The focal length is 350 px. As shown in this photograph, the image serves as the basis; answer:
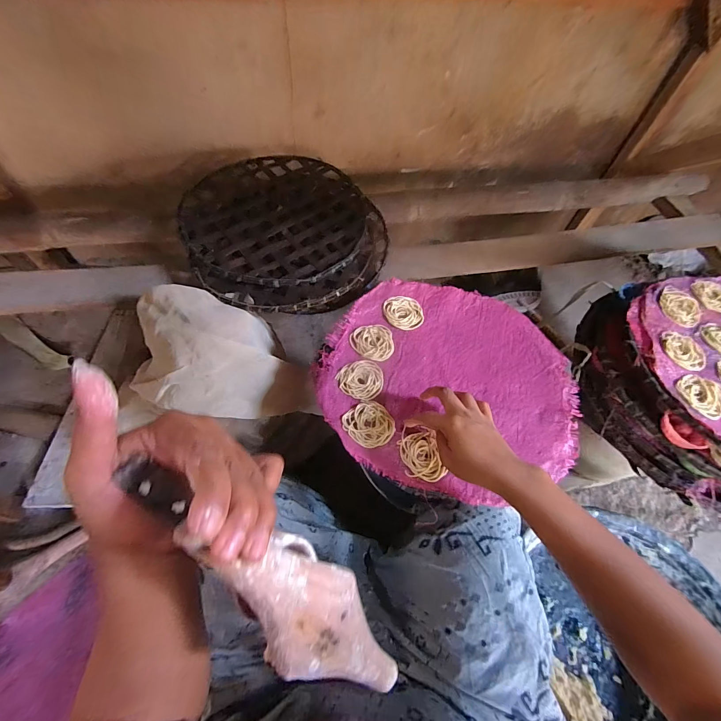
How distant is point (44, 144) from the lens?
857mm

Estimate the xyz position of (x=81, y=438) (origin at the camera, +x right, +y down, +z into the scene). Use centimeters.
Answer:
(-13.3, 3.7, 16.5)

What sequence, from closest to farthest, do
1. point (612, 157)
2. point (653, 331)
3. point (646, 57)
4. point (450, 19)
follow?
point (653, 331)
point (450, 19)
point (646, 57)
point (612, 157)

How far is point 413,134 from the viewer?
909 mm

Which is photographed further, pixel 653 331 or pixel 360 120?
pixel 360 120

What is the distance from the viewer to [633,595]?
29.6 cm

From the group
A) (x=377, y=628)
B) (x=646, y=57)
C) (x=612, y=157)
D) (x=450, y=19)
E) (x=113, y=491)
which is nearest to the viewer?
(x=113, y=491)

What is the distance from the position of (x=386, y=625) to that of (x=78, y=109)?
124.1 centimetres

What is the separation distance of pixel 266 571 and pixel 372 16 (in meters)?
0.97

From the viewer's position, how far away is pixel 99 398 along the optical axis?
0.529ft

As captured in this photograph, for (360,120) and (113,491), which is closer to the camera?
(113,491)

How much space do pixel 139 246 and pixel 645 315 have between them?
4.327 feet

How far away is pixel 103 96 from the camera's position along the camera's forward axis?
0.79 metres

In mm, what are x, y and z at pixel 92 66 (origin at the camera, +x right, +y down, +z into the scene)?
(-571, -629, 742)

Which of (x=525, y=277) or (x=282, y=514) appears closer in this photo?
(x=282, y=514)

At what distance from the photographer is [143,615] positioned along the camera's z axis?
232mm

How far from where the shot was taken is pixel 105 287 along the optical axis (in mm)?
635

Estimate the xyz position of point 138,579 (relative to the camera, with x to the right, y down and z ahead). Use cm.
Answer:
(-14.2, 14.0, 22.1)

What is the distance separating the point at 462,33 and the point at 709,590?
3.855 feet

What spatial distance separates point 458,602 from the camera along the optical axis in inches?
17.31

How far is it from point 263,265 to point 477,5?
2.250 feet

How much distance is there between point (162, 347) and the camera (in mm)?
550

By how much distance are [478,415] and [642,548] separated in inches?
21.47
